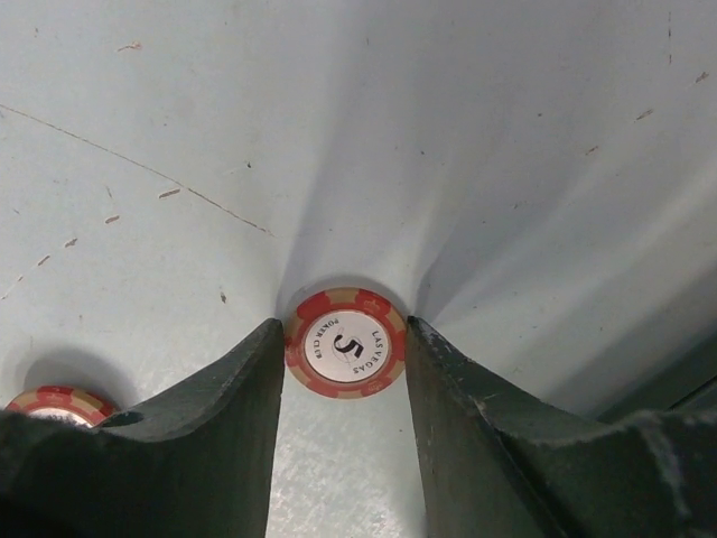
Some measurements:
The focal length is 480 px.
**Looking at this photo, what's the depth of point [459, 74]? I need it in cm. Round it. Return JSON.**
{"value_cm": 12}

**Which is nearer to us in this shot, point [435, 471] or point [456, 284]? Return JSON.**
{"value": "point [435, 471]"}

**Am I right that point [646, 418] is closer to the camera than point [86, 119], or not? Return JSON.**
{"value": true}

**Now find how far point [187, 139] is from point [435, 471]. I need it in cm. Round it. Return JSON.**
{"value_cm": 10}

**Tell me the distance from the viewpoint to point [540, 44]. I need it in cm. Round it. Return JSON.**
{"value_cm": 12}

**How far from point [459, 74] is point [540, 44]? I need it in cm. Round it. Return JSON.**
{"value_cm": 2}

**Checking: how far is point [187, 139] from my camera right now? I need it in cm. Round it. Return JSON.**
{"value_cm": 13}

